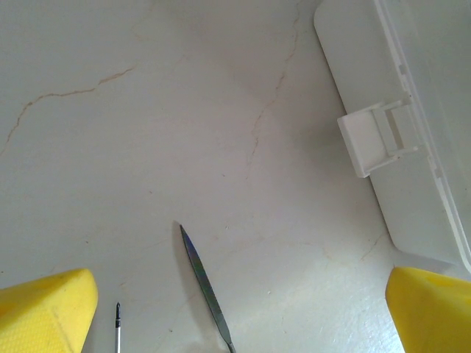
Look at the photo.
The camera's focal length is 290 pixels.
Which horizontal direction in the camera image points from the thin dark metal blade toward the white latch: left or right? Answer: right
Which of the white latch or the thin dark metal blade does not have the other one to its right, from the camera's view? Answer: the white latch
